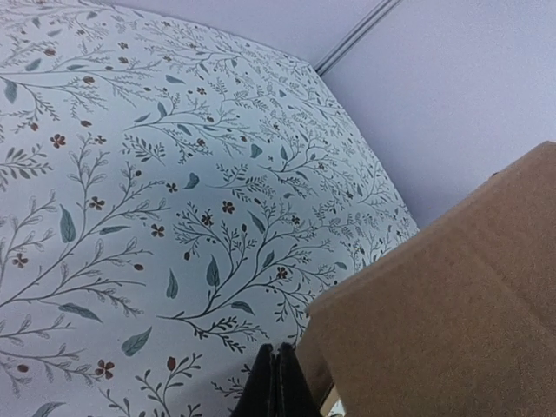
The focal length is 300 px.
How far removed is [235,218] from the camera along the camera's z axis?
0.330 meters

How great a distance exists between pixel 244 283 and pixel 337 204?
0.822ft

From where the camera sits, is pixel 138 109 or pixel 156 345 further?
pixel 138 109

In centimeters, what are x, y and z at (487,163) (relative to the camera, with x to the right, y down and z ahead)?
(53.0, -10.1, 60.6)

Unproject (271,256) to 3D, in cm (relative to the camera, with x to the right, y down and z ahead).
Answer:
(-0.5, 6.0, 33.4)

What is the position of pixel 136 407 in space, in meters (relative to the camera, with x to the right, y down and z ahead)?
(-0.102, 0.149, 0.166)

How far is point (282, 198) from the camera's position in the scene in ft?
1.320

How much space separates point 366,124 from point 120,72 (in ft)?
2.239

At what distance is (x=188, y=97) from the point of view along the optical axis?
0.386 metres

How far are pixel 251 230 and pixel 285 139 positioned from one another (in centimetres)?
21.3

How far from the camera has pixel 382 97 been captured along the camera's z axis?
77.4 centimetres

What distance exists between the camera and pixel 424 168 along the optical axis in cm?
72.2

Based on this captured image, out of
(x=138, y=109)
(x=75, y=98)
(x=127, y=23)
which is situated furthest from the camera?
(x=127, y=23)

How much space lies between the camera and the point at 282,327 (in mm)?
292

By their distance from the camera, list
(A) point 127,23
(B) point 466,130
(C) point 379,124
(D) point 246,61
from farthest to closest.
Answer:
(C) point 379,124 → (B) point 466,130 → (D) point 246,61 → (A) point 127,23

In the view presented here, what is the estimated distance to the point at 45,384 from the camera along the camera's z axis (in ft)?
0.438

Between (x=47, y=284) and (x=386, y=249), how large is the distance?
0.514m

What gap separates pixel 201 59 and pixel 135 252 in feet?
1.222

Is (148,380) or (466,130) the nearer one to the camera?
(148,380)

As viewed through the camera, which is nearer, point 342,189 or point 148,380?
point 148,380

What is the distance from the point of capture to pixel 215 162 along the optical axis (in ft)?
1.166

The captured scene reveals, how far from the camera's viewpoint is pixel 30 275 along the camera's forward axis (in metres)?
0.165

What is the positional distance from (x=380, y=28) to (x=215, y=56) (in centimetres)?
55.1
